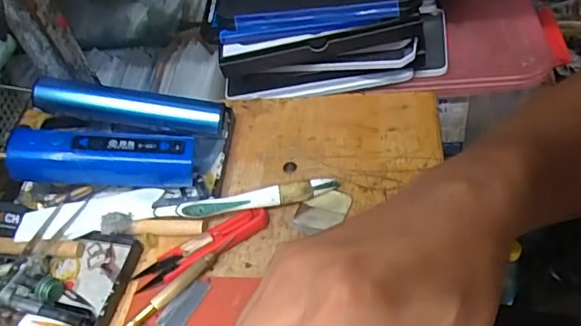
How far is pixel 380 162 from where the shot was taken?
1.272 feet

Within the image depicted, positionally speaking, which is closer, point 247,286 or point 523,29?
point 247,286

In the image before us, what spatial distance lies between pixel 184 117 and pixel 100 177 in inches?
3.17

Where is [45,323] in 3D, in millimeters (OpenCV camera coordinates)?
(-155, 102, 318)

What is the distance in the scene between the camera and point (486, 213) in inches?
8.12

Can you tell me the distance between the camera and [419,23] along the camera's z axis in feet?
1.365

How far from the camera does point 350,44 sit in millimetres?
431

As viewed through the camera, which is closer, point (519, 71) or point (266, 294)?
point (266, 294)

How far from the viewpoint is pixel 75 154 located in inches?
14.24

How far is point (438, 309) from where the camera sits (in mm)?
175

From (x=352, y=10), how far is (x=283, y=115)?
10.4 centimetres

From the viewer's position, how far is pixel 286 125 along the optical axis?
43.1 centimetres

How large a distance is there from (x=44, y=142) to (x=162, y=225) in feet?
0.337

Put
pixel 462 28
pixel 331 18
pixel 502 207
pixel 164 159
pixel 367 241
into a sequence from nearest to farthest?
pixel 367 241 → pixel 502 207 → pixel 164 159 → pixel 331 18 → pixel 462 28

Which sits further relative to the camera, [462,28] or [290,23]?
[462,28]

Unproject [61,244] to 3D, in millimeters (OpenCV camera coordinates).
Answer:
(-164, 58, 360)

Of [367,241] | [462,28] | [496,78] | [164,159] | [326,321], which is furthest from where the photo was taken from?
[462,28]

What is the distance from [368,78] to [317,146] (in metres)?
0.098

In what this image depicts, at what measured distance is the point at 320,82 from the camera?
1.536 ft

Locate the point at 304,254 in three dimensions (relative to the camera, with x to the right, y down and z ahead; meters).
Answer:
(0.005, 0.034, 0.188)

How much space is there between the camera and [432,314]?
0.174 m

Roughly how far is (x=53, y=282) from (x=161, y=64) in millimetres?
369

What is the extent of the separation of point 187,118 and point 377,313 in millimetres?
282
